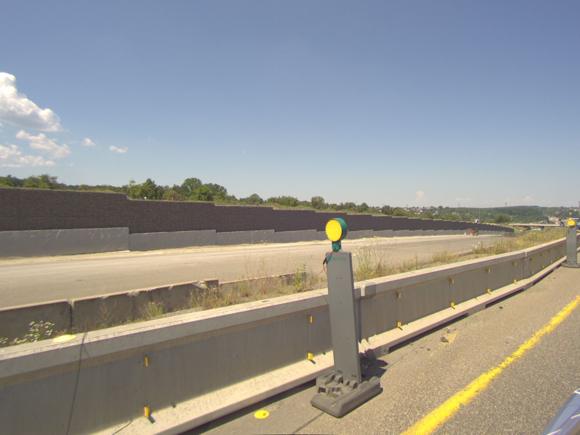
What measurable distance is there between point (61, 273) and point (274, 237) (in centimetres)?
3210

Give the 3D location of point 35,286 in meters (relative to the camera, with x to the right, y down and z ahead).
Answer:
(-9.90, 2.56, 14.20)

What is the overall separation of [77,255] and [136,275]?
12661mm

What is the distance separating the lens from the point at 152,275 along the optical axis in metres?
17.0

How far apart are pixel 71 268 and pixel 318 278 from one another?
13.6 meters

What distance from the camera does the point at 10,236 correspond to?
2620 cm

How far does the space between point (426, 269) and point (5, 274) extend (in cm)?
1896

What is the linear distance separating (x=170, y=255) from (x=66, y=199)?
9.94m

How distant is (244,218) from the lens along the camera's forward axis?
44.5m

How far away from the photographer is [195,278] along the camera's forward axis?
16033 mm

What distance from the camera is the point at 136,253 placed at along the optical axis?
28979 mm

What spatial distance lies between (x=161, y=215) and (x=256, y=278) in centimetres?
2283

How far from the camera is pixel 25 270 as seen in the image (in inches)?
750

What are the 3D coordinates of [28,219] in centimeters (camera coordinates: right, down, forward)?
(-1954, 18, 2722)

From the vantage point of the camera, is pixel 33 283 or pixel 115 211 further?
pixel 115 211

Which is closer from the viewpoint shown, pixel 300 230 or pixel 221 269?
pixel 221 269

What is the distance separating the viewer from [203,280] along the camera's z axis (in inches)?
613

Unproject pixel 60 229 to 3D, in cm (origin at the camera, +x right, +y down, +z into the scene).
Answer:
(-1802, 92, 2865)

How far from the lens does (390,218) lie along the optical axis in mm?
78643

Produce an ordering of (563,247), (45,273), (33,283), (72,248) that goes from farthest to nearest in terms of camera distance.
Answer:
(72,248), (45,273), (33,283), (563,247)

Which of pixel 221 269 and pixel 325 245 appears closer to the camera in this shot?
pixel 221 269

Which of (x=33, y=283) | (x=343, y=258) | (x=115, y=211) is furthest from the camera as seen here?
(x=115, y=211)

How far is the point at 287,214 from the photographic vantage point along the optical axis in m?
51.0
